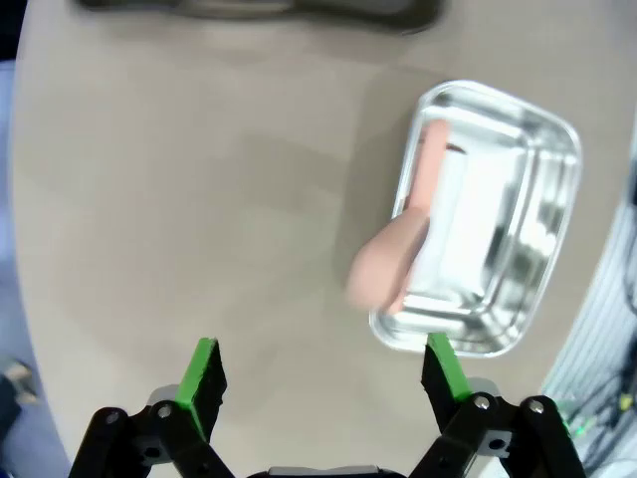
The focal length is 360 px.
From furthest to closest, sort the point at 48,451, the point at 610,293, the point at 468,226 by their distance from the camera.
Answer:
the point at 48,451, the point at 610,293, the point at 468,226

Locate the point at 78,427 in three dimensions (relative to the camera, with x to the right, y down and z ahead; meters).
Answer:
(-0.324, 0.248, 0.369)

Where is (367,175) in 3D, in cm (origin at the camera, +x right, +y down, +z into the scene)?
(3.8, -5.1, 26.5)

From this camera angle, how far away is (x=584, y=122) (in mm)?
243

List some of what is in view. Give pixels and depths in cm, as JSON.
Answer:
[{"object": "pan", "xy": [542, 198], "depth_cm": 24.3}]

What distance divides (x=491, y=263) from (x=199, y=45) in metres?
0.29

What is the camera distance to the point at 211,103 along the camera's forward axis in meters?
0.25

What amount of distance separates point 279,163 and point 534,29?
0.24 m

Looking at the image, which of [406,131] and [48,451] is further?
[48,451]

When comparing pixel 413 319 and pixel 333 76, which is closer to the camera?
pixel 333 76

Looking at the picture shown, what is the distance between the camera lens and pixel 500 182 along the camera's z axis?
263 millimetres

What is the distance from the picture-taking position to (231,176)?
266 millimetres

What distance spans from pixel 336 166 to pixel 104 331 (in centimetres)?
27.6

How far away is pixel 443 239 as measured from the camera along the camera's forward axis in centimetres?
23.7

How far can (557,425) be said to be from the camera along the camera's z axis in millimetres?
74

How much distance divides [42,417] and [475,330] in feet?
8.06

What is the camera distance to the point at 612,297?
0.46m

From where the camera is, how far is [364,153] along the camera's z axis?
0.851 feet
